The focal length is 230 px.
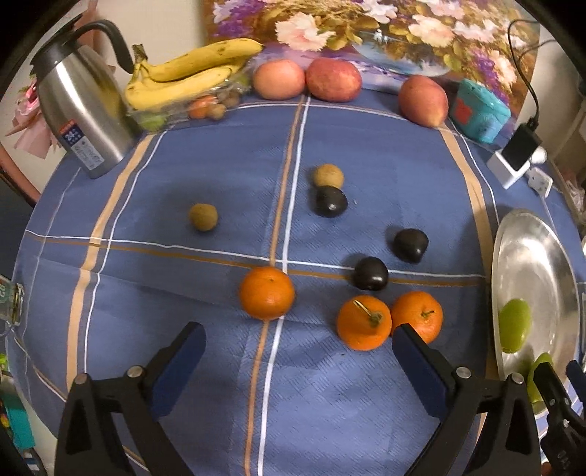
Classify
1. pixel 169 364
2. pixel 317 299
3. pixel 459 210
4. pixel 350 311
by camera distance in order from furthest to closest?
pixel 459 210 → pixel 317 299 → pixel 350 311 → pixel 169 364

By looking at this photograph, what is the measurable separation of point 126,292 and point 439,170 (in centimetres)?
34.8

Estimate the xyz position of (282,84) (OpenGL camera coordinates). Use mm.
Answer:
(-18, 230, -234)

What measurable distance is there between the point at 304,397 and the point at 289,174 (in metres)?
0.189

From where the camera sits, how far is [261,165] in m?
0.211

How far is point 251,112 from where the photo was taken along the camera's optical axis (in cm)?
25.0

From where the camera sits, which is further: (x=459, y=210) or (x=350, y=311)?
(x=459, y=210)

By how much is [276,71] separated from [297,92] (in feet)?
0.146

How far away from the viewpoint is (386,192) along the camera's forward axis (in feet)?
0.635

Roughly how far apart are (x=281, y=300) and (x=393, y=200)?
0.137 m

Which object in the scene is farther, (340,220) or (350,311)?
(340,220)

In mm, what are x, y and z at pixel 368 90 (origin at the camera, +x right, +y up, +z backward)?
(118, 273, -279)

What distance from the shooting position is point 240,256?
176 mm

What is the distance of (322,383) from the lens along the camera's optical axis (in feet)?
0.453

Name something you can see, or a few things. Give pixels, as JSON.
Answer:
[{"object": "teal box", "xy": [477, 110]}, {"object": "steel kettle", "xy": [82, 110]}]

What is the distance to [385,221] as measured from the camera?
0.599 feet

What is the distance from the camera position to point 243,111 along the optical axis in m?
0.253

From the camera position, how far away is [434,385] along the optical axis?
0.202 ft
